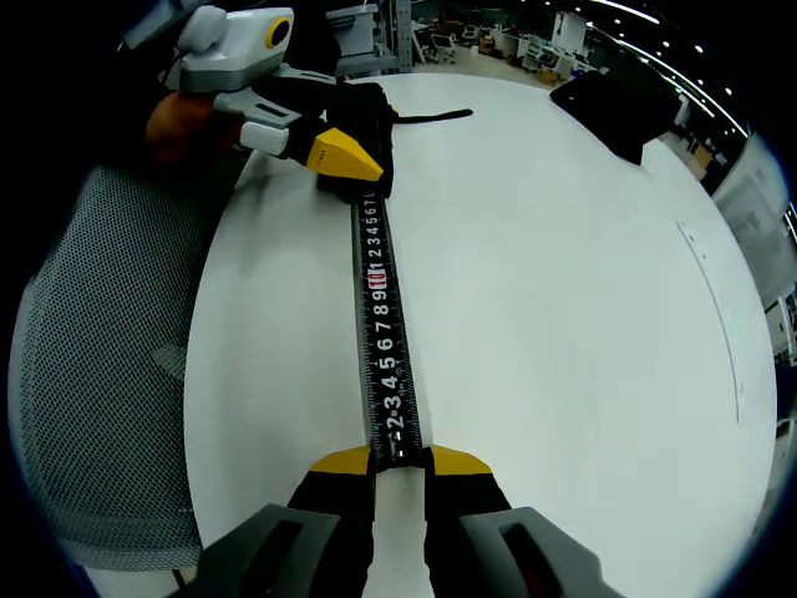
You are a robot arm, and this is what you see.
1. What width must the gripper clear to close on the tape measure?
Approximately 2.3 centimeters
2. What is the depth value of the tape measure?
Approximately 12.3 centimeters
